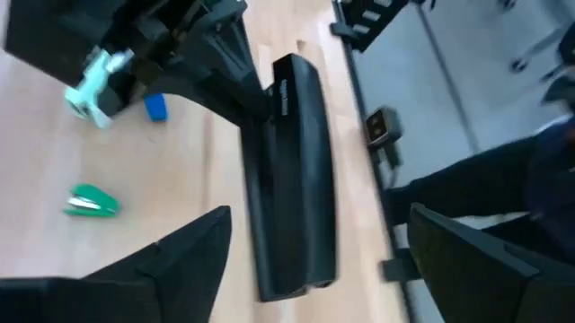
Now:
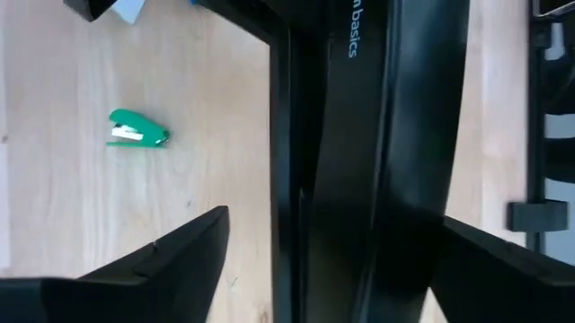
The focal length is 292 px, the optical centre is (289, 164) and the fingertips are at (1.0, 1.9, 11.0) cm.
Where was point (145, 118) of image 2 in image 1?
[103, 193]
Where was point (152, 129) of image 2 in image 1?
[109, 201]
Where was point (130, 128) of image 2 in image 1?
[89, 200]
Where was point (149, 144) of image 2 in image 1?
[103, 214]
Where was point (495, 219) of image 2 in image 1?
[374, 274]
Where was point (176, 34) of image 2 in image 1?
[137, 138]
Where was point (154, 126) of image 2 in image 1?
[110, 199]
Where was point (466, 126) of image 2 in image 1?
[342, 207]
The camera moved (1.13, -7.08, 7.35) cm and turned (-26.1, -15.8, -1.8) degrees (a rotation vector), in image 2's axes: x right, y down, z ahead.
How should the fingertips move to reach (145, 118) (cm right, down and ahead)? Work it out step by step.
In image 1: (103, 193)
Lens distortion: small
Corrected for the turn = (103, 193) rotated by (26.1, 15.8, 1.8) degrees = (196, 55)
Parallax in y = 55 − 118 = -63 px
Pixels from centre = 55 − 164 = -109 px
Depth = (focal length × move down − pixels from centre × move ahead) / parallax = (292 × (-7.08) − (-109) × 7.35) / (-63) = (-2067.36 − (-801.15)) / (-63) = -1266.21 / (-63) = 20.1 cm
Right of the camera = (x − centre x) × depth / focal length = (145 − 289) × 20.1 / 292 = -9.9 cm
Down from the camera = (y − centre y) × depth / focal length = (118 − 164) × 20.1 / 292 = -3.2 cm
From the fingertips = (right, down, depth) − fingertips = (-9.9, -3.2, 20.1) − (1.0, 1.9, 11.0) = (-10.9, -5.1, 9.1) cm
Between the fingers? no
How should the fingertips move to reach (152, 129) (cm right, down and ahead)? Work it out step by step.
In image 1: (109, 201)
Lens distortion: small
Corrected for the turn = (109, 201) rotated by (26.1, 15.8, 1.8) degrees = (202, 63)
Parallax in y = 63 − 129 = -66 px
Pixels from centre = 63 − 164 = -101 px
Depth = (focal length × move down − pixels from centre × move ahead) / parallax = (292 × (-7.08) − (-101) × 7.35) / (-66) = (-2067.36 − (-742.35)) / (-66) = -1325.01 / (-66) = 20.1 cm
Right of the camera = (x − centre x) × depth / focal length = (152 − 289) × 20.1 / 292 = -9.4 cm
Down from the camera = (y − centre y) × depth / focal length = (129 − 164) × 20.1 / 292 = -2.4 cm
From the fingertips = (right, down, depth) − fingertips = (-9.4, -2.4, 20.1) − (1.0, 1.9, 11.0) = (-10.4, -4.3, 9.1) cm
Between the fingers? no
